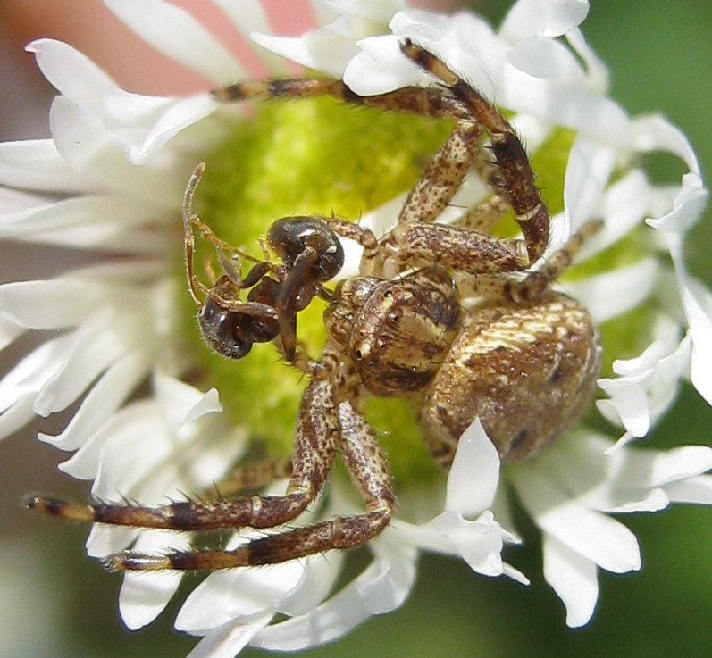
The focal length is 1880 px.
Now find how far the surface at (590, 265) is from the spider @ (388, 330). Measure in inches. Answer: Just about 0.2 in.
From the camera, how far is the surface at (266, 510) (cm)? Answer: Estimated at 4.0 cm.
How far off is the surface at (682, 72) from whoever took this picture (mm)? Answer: 43 mm or so.
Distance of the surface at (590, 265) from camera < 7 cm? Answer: Yes
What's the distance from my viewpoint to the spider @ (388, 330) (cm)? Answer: The spider @ (388, 330) sits about 4.2 cm away.
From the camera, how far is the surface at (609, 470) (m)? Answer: Approximately 0.040 m.
